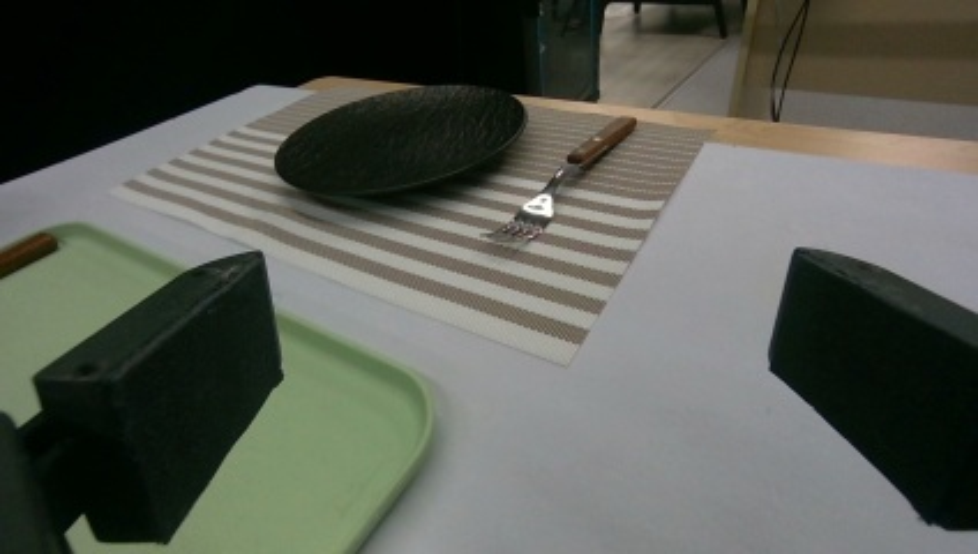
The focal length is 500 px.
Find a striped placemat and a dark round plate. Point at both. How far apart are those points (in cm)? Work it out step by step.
Striped placemat: at (395, 245), depth ~ 32.3 cm
Dark round plate: at (409, 137), depth ~ 43.9 cm
Gap across the image ~ 10.3 cm
Depth gap = 43.9 - 32.3 = 11.6 cm
Distance = sqrt(gap across the image**2 + depth gap**2) = sqrt(10.3**2 + 11.6**2) = 15.5 cm
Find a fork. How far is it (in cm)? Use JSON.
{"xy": [531, 220], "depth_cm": 32.2}
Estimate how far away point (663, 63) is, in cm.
266.5
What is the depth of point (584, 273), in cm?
27.8
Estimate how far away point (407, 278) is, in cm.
29.6
